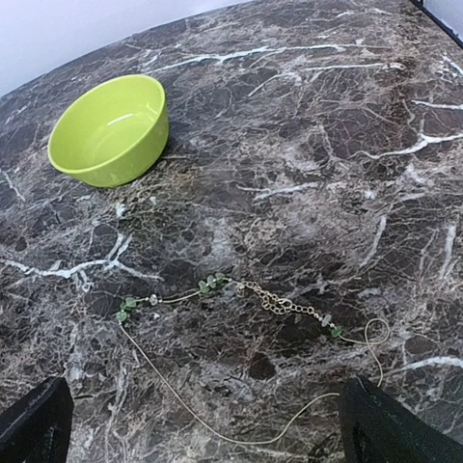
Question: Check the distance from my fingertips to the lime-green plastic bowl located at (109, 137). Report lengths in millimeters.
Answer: 270

